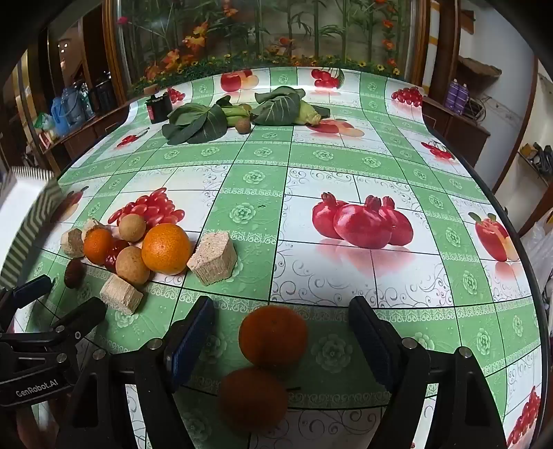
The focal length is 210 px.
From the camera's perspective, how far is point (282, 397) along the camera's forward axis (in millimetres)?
78

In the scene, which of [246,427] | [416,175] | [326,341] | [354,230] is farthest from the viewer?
[416,175]

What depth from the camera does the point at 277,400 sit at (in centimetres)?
7.5

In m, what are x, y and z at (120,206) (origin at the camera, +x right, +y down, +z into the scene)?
(-0.169, -0.042, 0.181)

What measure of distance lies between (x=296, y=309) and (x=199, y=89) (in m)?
0.529

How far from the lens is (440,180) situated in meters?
0.207

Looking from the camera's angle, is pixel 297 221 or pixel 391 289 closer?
pixel 391 289

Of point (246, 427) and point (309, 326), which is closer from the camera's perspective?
point (246, 427)

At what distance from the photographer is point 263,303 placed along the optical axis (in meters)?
0.123

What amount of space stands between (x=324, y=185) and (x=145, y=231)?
16.6 centimetres

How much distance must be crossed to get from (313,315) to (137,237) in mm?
144

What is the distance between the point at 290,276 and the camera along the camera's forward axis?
133 millimetres

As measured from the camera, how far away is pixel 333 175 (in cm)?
20.0

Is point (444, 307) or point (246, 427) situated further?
point (444, 307)

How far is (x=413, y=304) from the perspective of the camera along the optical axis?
0.117 metres

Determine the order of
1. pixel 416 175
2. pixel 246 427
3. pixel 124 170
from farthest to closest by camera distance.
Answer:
pixel 124 170 > pixel 416 175 > pixel 246 427

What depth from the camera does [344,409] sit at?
82 mm

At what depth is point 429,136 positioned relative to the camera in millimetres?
306

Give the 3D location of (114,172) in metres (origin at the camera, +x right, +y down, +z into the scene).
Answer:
(-0.242, -0.109, 0.233)

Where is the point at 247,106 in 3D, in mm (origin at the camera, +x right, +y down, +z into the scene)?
(-50, -231, 298)

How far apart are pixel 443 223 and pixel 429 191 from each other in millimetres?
51

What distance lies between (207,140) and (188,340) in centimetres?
26.6

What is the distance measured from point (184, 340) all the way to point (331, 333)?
78 mm
